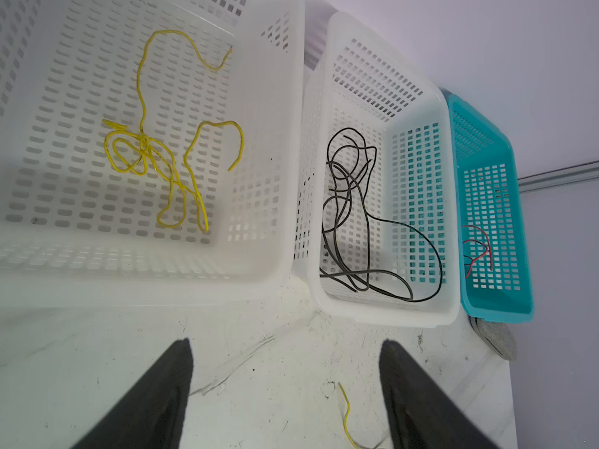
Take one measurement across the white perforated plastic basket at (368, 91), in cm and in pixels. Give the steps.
Physical span ≈ 35.5 cm
Opposite edges: (375, 323), (384, 41)
Span in the image = √((384 - 375)² + (323 - 41)²) = 282 px
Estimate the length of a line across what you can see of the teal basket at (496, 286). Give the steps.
Physical span ≈ 35.7 cm
Opposite edges: (484, 117), (498, 321)
Span in the image = √((498 - 484)² + (321 - 117)²) = 204 px
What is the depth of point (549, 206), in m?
0.71
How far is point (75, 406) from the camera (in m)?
0.23
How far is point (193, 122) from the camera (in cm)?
32.3
